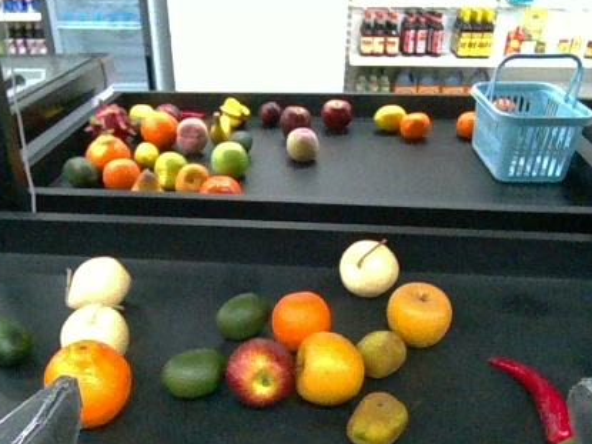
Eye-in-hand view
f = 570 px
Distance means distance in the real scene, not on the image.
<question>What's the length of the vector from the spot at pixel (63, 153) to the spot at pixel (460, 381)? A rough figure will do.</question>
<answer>about 109 cm</answer>
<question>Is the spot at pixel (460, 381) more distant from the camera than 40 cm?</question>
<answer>yes</answer>
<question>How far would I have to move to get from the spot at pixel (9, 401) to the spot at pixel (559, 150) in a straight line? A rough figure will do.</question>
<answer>about 121 cm</answer>
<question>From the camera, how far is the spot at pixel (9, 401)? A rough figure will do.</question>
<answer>about 68 cm</answer>
